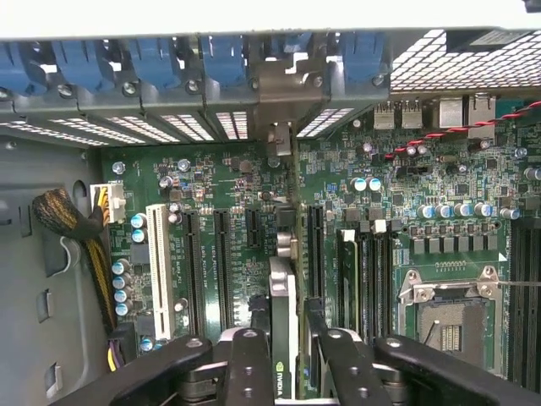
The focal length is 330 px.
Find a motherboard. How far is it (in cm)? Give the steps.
Position in the image: (393, 223)
Opposite edges: (110, 238), (519, 250)
Size in pixels = √((519 - 110)² + (250 - 238)²) = 409 px
Actual size ≈ 27.9 cm
Depth = focal length × actual size / size in pixels = 330 × 27.9 / 409 = 22.5 cm
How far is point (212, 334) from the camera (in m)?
0.224
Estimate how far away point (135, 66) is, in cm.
9.4
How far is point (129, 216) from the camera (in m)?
0.215
